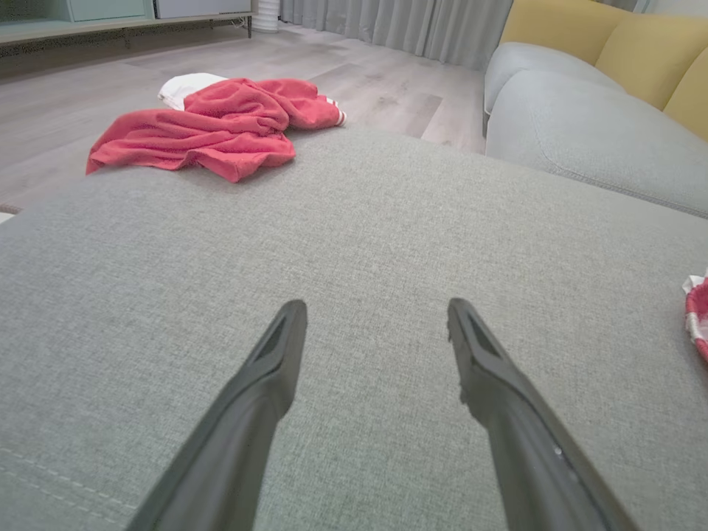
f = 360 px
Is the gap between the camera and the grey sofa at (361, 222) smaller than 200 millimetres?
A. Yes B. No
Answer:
B. No
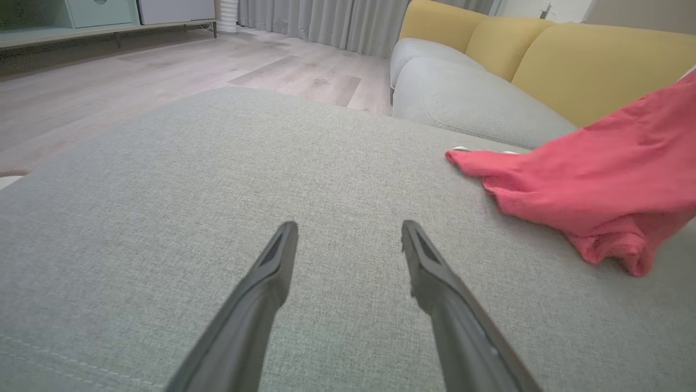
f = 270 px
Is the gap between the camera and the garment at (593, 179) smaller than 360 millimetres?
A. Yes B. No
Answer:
A. Yes
